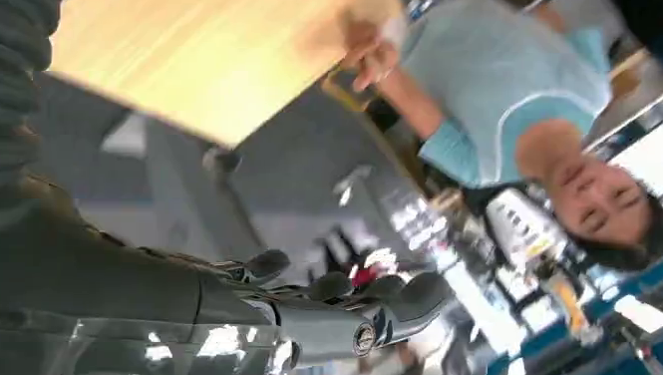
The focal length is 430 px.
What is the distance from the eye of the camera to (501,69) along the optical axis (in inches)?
35.38

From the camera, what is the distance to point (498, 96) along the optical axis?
0.900 metres

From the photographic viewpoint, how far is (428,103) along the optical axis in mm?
914

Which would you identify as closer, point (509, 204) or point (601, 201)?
point (601, 201)

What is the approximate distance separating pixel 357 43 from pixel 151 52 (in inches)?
10.98

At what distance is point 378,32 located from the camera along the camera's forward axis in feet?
2.021

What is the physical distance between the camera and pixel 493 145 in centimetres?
92.1

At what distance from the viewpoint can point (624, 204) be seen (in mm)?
786

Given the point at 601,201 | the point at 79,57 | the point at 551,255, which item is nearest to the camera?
the point at 79,57

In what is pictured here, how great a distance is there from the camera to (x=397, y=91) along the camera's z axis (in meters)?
0.888

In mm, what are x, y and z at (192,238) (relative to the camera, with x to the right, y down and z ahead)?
(-483, 177, 1516)

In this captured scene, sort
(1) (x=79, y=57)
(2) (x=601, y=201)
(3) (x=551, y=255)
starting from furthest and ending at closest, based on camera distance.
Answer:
(3) (x=551, y=255) > (2) (x=601, y=201) > (1) (x=79, y=57)

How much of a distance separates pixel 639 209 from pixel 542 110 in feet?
0.857

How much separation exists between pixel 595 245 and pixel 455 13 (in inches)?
22.67

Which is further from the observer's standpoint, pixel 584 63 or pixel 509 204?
pixel 509 204

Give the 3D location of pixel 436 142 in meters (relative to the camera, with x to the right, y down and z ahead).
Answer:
(0.227, -0.099, 0.930)

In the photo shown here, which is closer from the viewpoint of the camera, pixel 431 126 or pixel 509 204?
pixel 431 126

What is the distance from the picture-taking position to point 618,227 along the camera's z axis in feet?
2.607

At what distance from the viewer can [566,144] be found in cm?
86.4

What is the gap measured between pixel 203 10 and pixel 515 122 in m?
0.691

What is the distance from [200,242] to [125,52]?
112.7cm

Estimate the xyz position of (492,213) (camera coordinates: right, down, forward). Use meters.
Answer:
(0.848, 0.138, 2.275)

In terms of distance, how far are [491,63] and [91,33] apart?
77.3 cm
